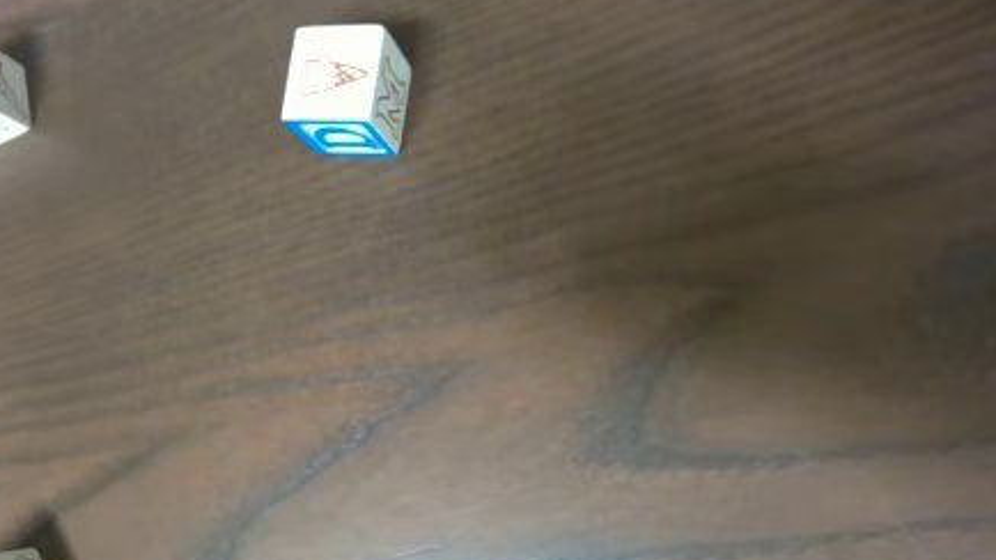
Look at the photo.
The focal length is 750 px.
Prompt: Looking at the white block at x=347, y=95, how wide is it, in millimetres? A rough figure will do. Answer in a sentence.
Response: It measures about 38 mm.

